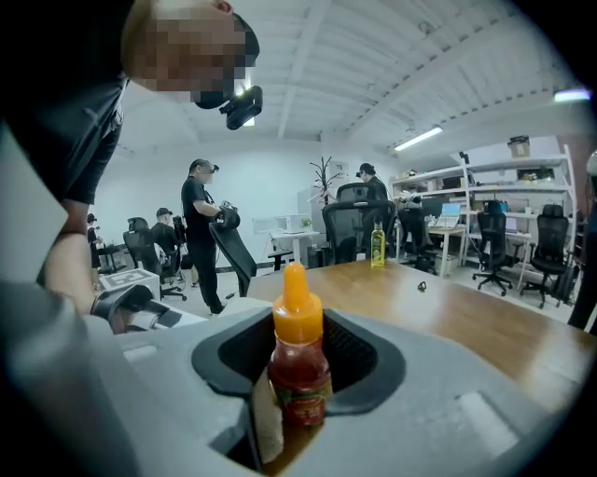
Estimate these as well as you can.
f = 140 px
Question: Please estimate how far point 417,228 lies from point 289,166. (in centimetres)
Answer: 264.0 cm

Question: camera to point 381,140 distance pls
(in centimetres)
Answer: 292.7 cm

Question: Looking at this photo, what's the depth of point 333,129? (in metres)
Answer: 2.689 m

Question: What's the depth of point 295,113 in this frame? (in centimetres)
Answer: 213.8 cm

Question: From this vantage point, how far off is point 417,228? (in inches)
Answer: 71.4 in

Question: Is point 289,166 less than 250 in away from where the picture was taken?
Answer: yes

